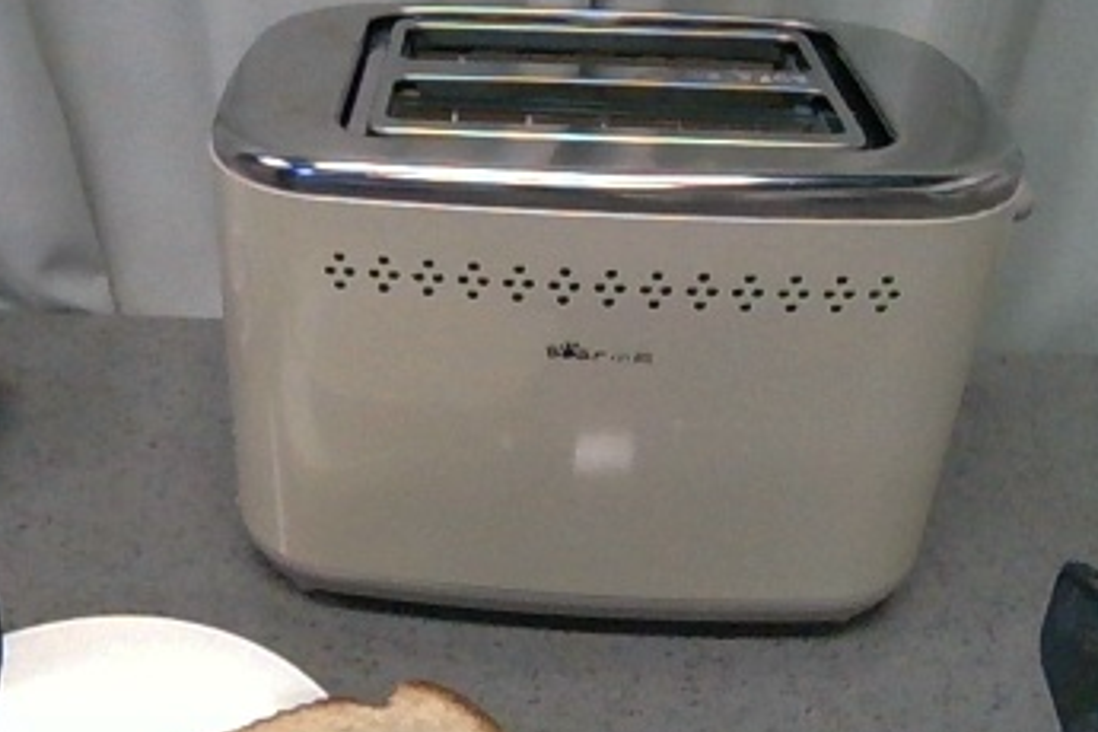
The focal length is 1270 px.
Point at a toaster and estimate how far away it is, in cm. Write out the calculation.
Location: (606, 297)
Edges: (224, 300), (974, 328)
Apparent span = sqrt((974 - 224)^2 + (328 - 300)^2) = 751 px
Actual span: about 23.4 cm
Distance from the camera = focal length * actual span / apparent span = 1270 * 23.4 / 751 = 39.6 cm
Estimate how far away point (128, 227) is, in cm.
65.6
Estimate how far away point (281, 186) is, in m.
0.368
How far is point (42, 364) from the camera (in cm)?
60.6
